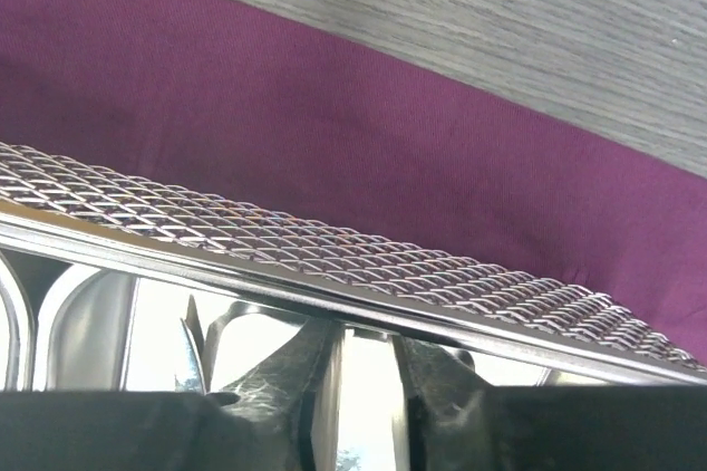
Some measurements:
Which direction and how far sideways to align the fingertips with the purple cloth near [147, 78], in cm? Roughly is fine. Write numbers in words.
left six centimetres
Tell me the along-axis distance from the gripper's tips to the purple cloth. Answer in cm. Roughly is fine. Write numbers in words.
four centimetres
